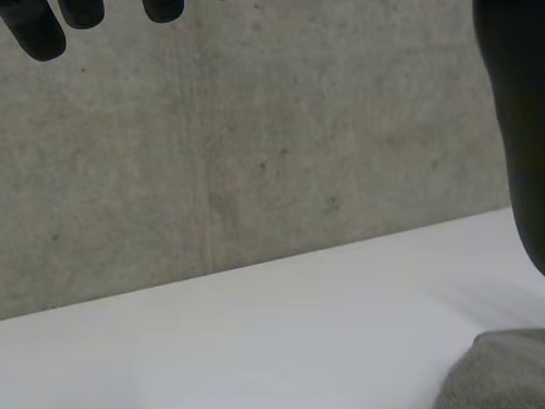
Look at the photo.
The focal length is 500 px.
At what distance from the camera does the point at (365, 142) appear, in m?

The camera is 0.803 metres from the point at (365, 142).

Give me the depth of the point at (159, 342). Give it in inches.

I'd estimate 22.4 inches.

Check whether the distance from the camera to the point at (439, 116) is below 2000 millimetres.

Yes.

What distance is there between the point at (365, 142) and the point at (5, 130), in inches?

I get 20.7 inches.

